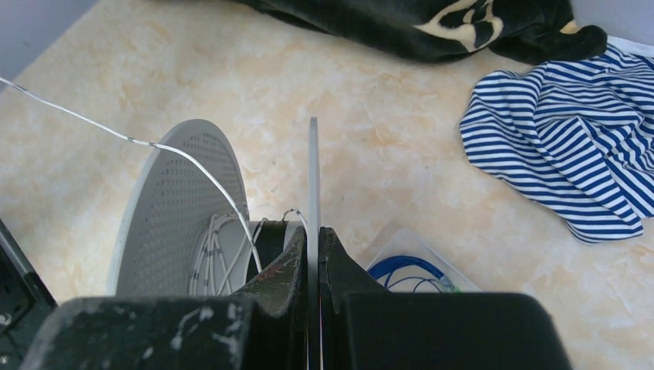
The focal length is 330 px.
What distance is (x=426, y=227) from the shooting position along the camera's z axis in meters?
0.395

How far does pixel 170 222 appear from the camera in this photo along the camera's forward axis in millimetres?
144

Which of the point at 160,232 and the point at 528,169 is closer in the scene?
the point at 160,232

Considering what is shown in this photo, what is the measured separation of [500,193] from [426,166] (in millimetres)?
91

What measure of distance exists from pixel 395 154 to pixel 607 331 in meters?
0.289

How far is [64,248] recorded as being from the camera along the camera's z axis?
1.529 feet

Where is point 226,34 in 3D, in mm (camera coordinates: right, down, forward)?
(-159, -241, 522)

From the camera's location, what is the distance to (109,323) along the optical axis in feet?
0.105

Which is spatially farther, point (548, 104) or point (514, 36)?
point (514, 36)

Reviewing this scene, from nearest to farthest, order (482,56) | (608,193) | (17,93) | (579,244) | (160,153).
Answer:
(160,153)
(608,193)
(579,244)
(482,56)
(17,93)

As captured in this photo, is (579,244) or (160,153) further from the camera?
(579,244)

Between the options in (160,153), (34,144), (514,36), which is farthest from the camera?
(34,144)

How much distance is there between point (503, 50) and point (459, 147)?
14.5 cm

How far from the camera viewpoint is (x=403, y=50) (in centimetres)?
42.0

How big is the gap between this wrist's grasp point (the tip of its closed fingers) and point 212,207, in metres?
0.075

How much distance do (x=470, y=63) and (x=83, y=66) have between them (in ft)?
2.004

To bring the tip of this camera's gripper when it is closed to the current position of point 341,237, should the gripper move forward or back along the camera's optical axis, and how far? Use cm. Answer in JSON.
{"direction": "forward", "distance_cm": 25.9}

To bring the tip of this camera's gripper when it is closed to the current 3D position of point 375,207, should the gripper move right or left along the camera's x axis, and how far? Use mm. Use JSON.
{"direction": "right", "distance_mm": 63}

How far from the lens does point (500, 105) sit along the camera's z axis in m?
0.398

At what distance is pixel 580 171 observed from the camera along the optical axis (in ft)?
1.107

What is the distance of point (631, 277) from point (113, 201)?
0.643 meters

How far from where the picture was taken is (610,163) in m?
0.341

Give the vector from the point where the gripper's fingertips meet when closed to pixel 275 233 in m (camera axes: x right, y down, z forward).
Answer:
(-0.024, 0.005, 0.033)

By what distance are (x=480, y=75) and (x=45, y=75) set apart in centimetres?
69.4

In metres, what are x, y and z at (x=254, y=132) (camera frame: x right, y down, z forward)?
(-0.102, -0.077, 0.467)

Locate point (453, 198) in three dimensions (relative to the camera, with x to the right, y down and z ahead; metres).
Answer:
(0.152, 0.013, 0.398)

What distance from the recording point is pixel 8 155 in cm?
52.8
